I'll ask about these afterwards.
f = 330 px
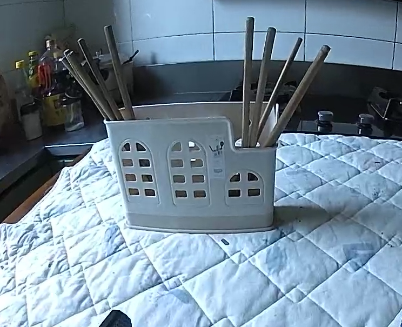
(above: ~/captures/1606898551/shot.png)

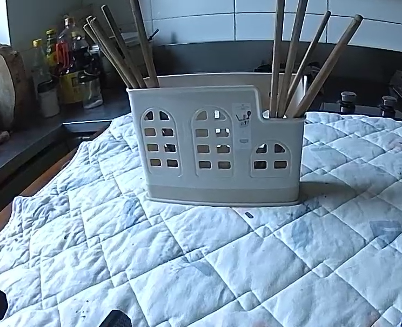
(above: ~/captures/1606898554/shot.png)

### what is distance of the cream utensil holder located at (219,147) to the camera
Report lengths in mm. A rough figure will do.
365

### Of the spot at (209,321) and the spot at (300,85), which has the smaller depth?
spot at (209,321)

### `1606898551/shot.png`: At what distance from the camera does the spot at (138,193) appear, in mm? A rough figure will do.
403

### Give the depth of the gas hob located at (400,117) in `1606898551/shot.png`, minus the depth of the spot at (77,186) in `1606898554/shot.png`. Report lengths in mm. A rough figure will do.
325

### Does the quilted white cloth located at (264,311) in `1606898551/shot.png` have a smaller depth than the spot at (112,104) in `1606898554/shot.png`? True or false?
true

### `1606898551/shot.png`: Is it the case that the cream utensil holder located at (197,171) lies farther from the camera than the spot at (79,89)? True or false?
false

